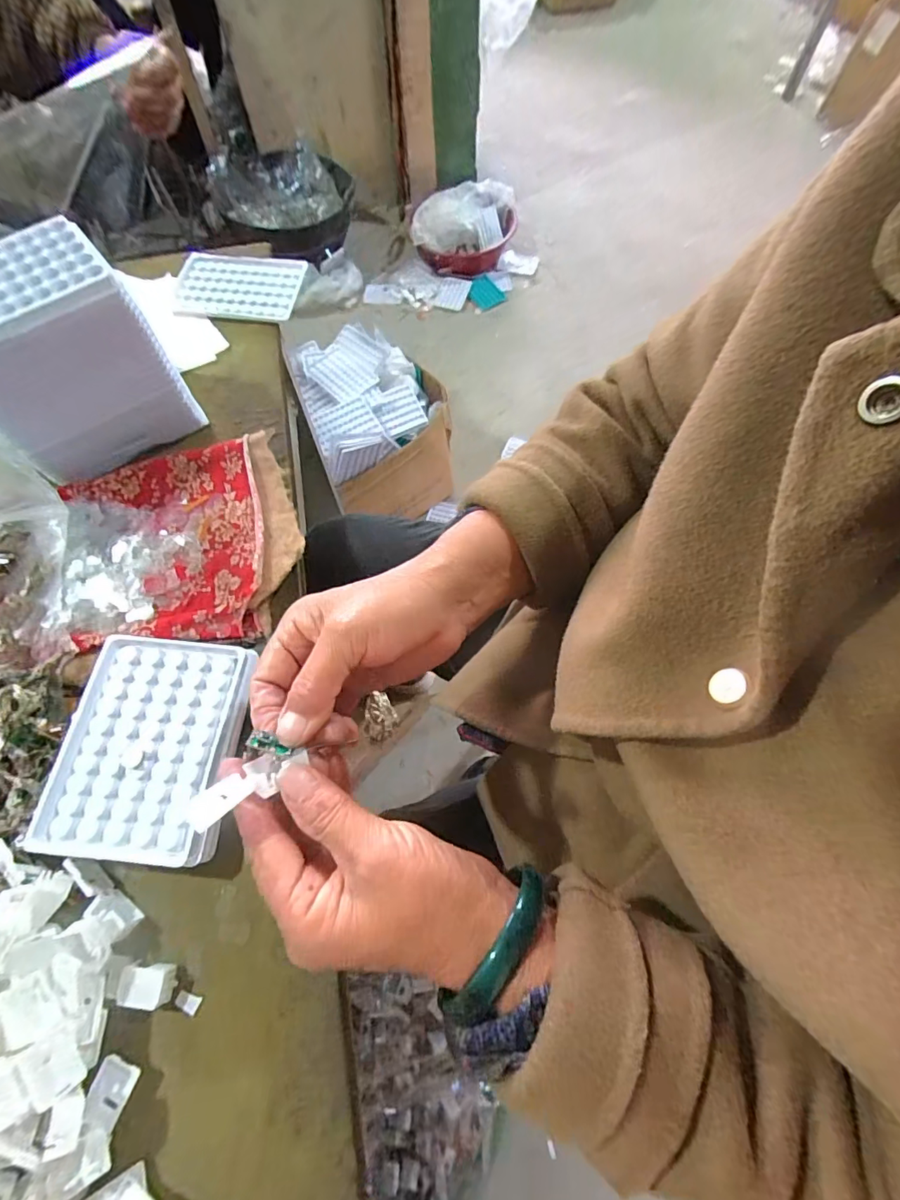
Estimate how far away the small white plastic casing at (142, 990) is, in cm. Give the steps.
Edge pixels: (116, 986), (176, 986)
Physical size ≈ 3.2 cm
Size in the image = 176 − 116 = 60 px
Focal length ≈ 480 px
Depth = focal length × physical size ÷ size in the image = 480 × 3.2 ÷ 60 = 25.6 cm
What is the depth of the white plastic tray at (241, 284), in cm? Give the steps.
Edge pixels: (175, 282), (300, 292)
Physical size ≈ 13.2 cm
Size in the image = √((300 − 175)² + (292 − 282)²) = 125 px
Depth = focal length × physical size ÷ size in the image = 480 × 13.2 ÷ 125 = 50.7 cm
